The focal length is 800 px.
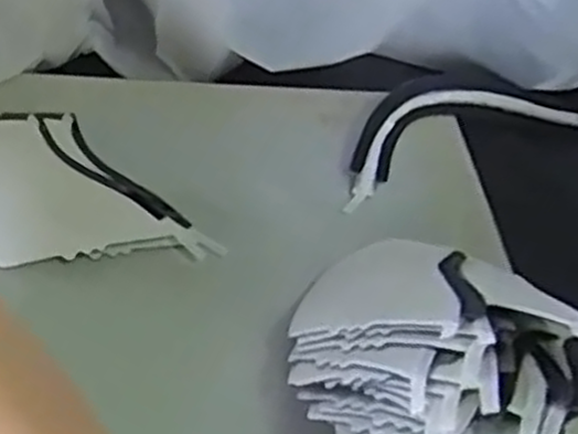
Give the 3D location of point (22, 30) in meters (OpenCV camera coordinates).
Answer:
(-0.118, -0.084, 0.340)

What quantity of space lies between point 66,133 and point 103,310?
8.5 centimetres

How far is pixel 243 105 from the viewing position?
0.378 m

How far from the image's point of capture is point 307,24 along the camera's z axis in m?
0.379

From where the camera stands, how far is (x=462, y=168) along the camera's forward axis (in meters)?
0.387

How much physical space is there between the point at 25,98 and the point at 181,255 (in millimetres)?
100

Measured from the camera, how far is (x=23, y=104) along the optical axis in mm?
334

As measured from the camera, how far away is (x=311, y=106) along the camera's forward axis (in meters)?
0.388

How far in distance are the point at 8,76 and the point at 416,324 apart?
0.668 feet

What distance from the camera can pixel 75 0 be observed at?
0.363m

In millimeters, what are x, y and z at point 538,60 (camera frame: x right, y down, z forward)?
(108, -72, 409)

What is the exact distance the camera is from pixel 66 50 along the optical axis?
14.57 inches

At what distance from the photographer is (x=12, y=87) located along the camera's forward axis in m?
0.337

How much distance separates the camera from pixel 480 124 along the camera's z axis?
16.54 inches

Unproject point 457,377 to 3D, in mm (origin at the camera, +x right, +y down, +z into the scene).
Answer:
(43, 44, 239)
